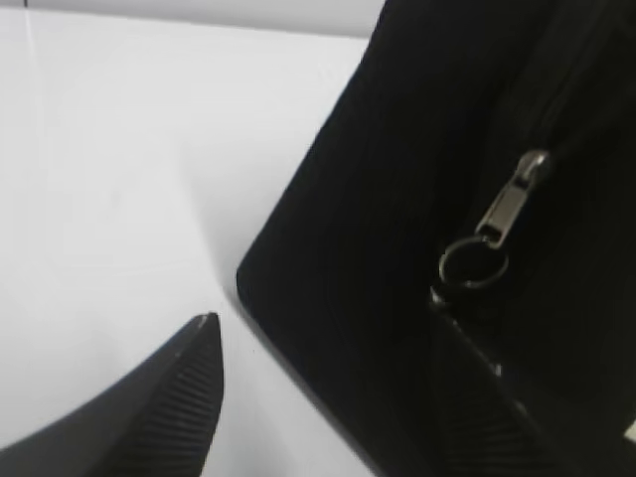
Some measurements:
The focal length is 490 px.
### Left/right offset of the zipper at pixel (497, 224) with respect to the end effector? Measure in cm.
right: 6.1

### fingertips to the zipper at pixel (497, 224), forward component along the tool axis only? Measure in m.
0.065

